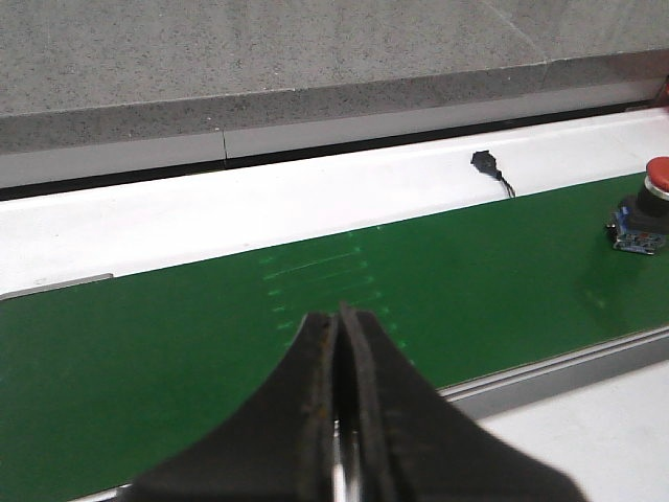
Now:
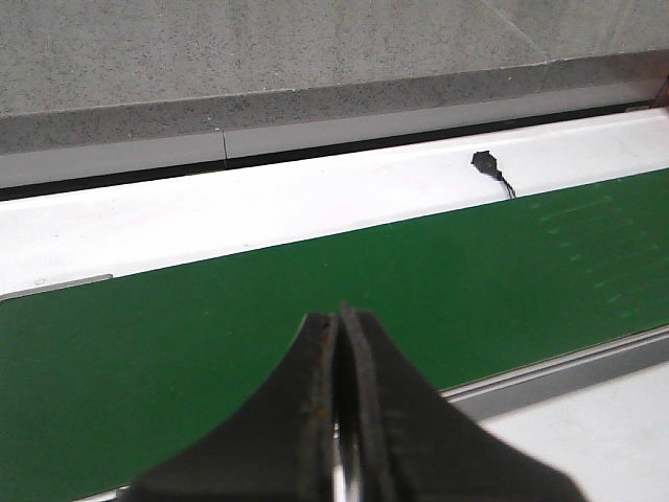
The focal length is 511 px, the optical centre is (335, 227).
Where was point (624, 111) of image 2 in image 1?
[624, 111]
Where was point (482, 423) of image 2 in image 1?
[481, 422]
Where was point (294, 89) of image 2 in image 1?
[294, 89]
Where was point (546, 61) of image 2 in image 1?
[545, 60]
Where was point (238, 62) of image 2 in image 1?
[238, 62]
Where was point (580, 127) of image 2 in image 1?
[580, 126]
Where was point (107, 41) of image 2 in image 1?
[107, 41]
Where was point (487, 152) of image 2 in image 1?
[487, 151]
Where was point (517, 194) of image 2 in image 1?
[517, 193]
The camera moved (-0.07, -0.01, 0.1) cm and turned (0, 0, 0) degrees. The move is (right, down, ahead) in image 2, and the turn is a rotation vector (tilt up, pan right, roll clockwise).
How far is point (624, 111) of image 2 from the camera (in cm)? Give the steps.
In image 1: (624, 111)
Lens distortion: small
With the camera's turn undone = (624, 111) rotated by (0, 0, 0) degrees = (624, 111)
Shift in x = 624 − 624 = 0 px, too small to triangulate
Estimated depth ≈ 70.0 cm
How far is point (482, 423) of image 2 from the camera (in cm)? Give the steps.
In image 1: (481, 422)
Lens distortion: small
With the camera's turn undone = (481, 422) rotated by (0, 0, 0) degrees = (481, 422)
Shift in x = 481 − 482 = -1 px, too small to triangulate
Estimated depth ≈ 38.6 cm
